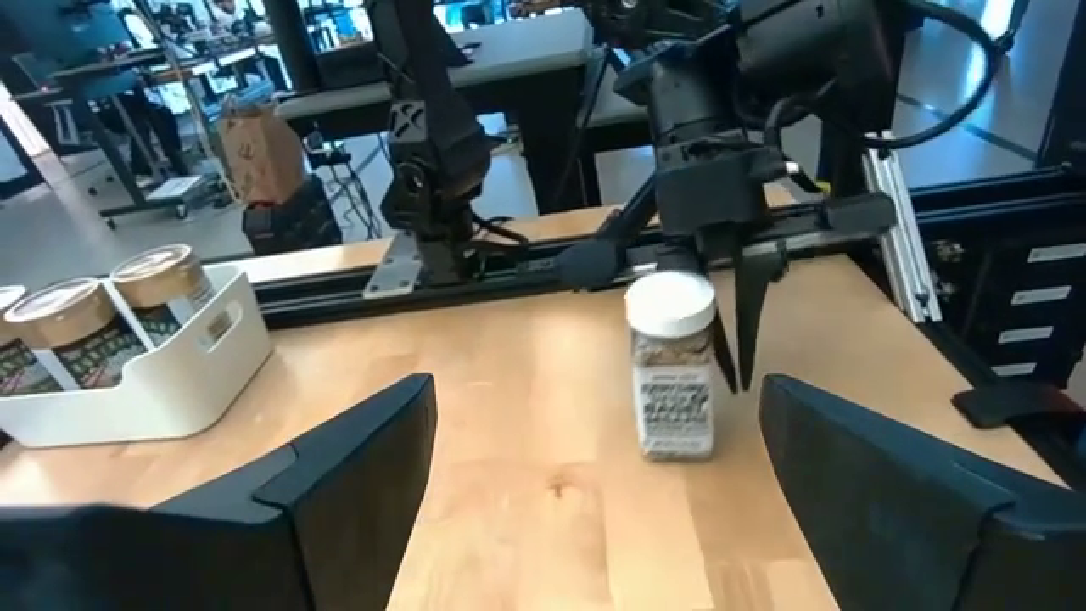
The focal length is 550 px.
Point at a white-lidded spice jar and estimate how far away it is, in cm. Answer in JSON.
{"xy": [669, 296], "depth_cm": 29.2}
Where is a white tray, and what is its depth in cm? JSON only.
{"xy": [182, 381], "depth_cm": 39.9}
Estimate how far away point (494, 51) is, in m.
0.794
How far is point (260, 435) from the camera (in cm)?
40.7
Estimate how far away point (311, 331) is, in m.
0.520
